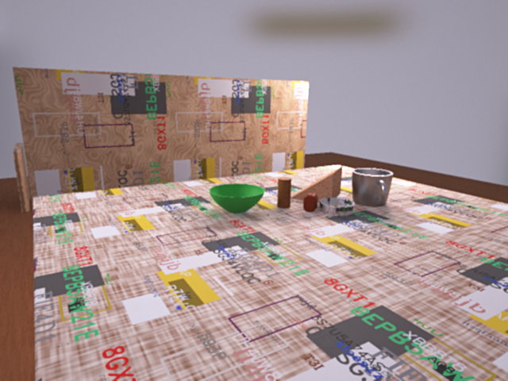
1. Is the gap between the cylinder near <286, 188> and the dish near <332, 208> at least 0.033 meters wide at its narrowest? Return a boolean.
true
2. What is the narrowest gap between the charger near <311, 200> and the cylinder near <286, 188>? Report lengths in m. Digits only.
0.032
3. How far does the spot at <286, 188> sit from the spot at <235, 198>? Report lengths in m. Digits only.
0.128
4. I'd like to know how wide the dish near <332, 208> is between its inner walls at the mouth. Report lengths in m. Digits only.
0.070
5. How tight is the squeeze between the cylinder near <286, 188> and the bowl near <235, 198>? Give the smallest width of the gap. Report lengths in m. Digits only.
0.034
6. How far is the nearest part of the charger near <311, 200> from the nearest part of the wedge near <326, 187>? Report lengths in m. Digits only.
0.044
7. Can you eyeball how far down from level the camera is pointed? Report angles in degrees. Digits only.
14
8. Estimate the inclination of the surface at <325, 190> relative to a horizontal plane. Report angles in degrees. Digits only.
90
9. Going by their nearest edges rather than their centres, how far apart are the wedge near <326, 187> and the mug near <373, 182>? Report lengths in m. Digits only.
0.032
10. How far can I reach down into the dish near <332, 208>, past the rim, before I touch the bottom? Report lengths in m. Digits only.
0.014
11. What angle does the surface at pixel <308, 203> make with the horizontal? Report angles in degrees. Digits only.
90
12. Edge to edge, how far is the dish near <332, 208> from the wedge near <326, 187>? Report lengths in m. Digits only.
0.013
